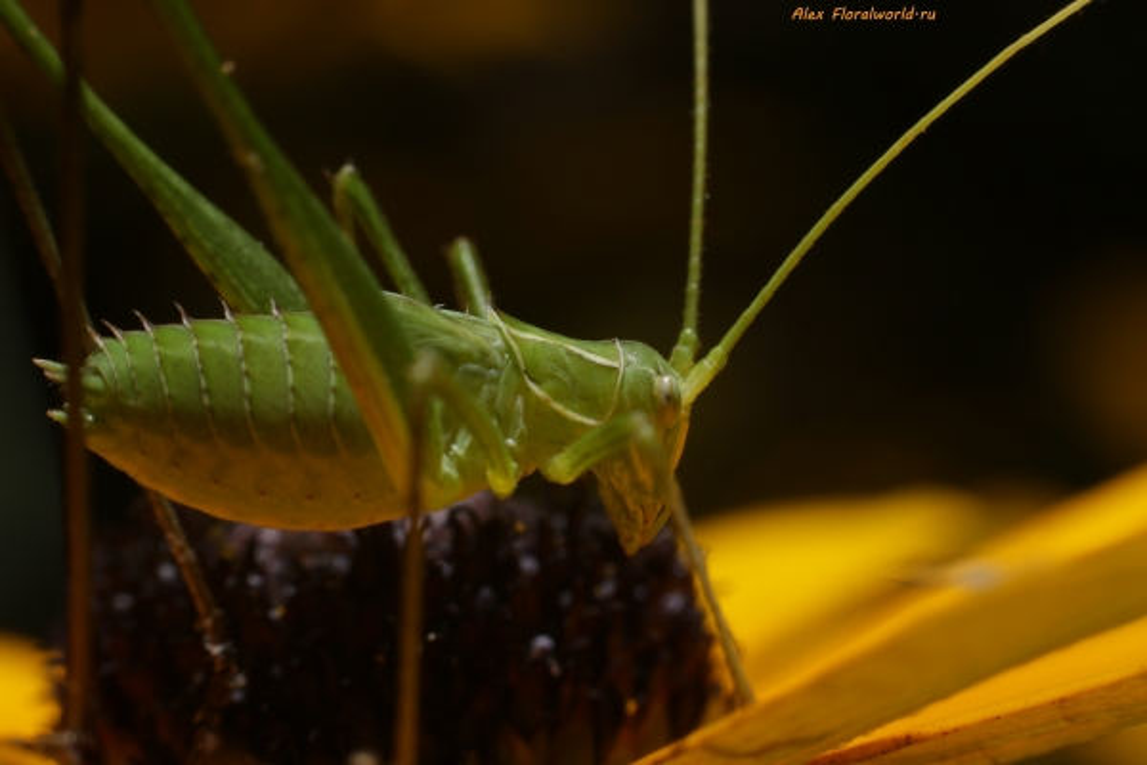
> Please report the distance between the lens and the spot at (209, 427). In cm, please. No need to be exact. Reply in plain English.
Looks like 4 centimeters.
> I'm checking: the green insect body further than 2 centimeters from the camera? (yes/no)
yes
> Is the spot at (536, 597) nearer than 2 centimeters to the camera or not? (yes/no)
no
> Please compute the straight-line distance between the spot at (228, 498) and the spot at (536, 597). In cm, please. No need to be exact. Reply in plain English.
Around 1 centimeter, point to point.
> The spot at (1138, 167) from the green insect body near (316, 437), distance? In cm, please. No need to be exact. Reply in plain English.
Somewhere around 3 centimeters.
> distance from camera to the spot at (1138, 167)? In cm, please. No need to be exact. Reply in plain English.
The camera is 6 centimeters from the spot at (1138, 167).
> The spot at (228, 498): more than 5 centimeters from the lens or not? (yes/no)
no
